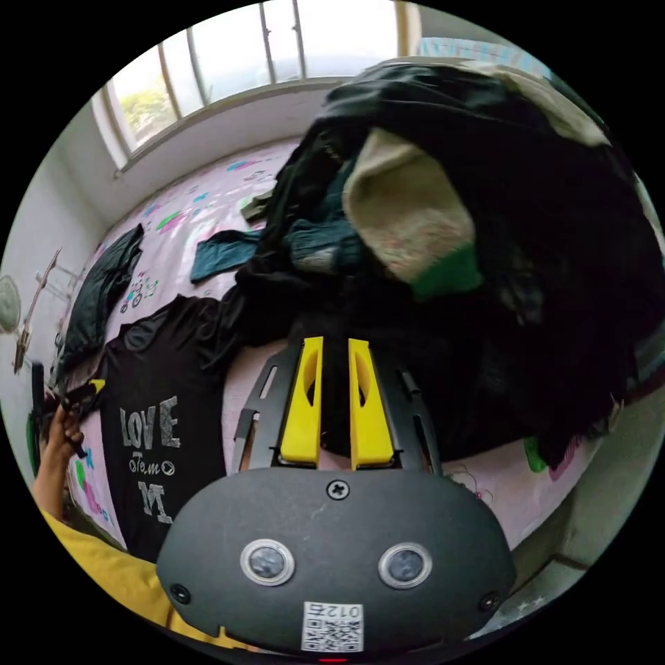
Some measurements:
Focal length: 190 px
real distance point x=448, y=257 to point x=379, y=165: 12.2 cm
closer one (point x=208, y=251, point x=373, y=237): Point x=373, y=237
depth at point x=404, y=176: 16.3 cm
